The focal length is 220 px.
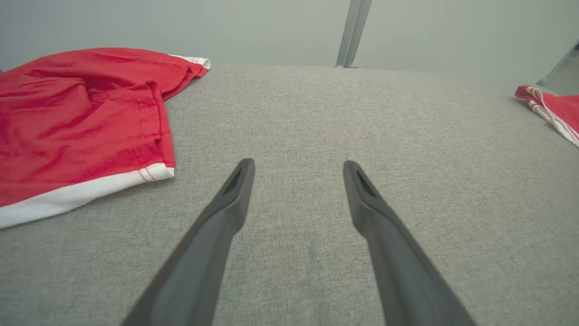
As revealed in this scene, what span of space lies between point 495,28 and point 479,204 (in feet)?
2.842

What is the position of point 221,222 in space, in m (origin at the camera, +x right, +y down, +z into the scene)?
(-0.022, 0.022, 0.073)

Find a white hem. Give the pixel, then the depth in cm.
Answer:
(90, 189), 15.1 cm

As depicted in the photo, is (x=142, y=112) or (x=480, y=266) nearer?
(x=480, y=266)

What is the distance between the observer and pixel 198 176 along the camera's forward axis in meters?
0.182

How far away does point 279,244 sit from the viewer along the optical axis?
152mm

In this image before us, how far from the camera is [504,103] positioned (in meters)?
0.345

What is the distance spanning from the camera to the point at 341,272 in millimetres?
144

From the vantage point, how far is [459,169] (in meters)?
0.215

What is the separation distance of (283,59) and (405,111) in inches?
18.29

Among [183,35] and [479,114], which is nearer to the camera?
[479,114]

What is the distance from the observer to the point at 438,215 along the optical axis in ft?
0.585

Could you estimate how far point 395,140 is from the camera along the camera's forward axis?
236mm

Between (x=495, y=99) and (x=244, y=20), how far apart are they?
1.858ft

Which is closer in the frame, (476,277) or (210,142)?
(476,277)

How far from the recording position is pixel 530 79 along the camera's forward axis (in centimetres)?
84.7

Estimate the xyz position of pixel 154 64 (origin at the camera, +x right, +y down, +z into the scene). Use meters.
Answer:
(-0.168, -0.117, 0.275)

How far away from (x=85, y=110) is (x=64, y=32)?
1.720ft
